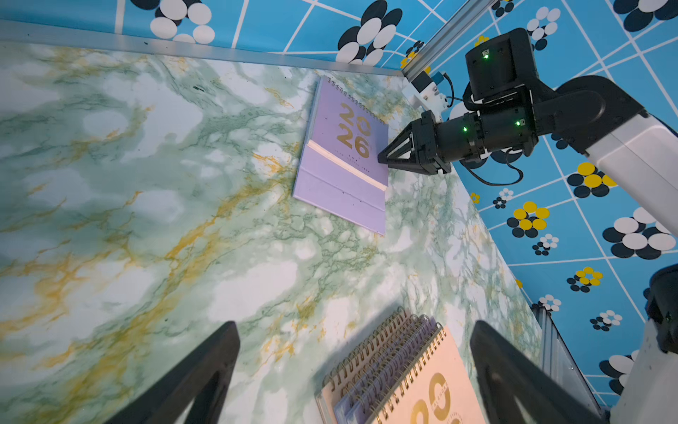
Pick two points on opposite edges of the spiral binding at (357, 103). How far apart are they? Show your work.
Actual span ≈ 12.8 cm
Edges: (327, 78), (382, 123)
Span in pixels = √((382 − 327)² + (123 − 78)²) = 71 px
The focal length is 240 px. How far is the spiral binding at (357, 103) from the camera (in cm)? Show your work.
Depth = focal length × actual span / span in pixels = 240 × 12.8 / 71 = 43.3 cm
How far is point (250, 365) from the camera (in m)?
0.200
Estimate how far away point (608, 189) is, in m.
0.525
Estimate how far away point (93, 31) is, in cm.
22.5
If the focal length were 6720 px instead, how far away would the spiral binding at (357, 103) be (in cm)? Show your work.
Depth = focal length × actual span / span in pixels = 6720 × 12.8 / 71 = 1211.5 cm
